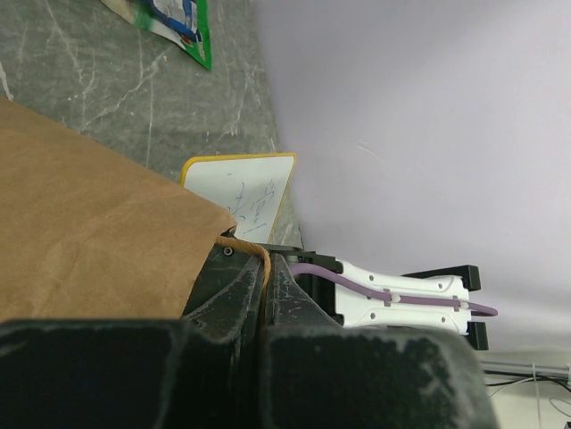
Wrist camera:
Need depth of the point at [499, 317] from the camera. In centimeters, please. Around 79.0 cm.
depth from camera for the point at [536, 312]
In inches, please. Looks like 29.6 in.
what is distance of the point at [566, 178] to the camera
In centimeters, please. Roughly 67.3 cm.
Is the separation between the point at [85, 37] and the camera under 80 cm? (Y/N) Y.
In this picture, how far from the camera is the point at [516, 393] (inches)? Its depth is about 30.6 in.
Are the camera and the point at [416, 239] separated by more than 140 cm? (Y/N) N.
